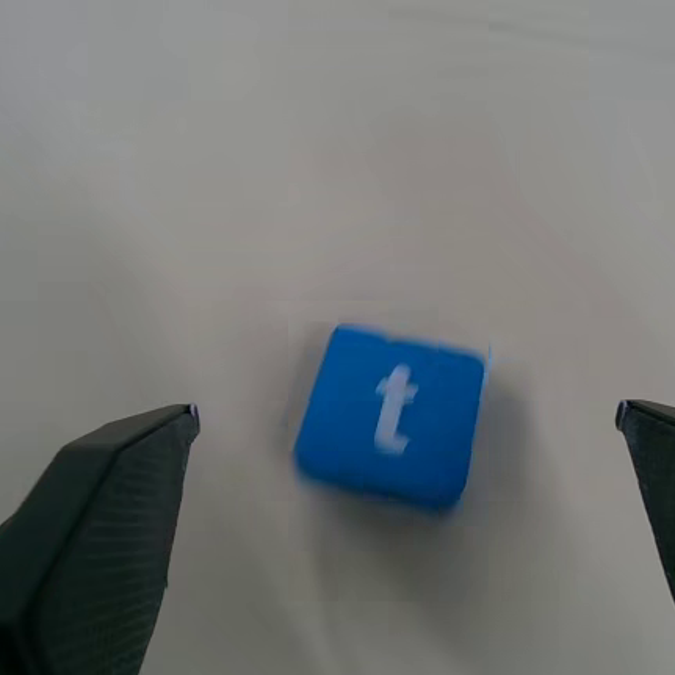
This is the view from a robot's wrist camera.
The estimated width of the blue block is 30mm.
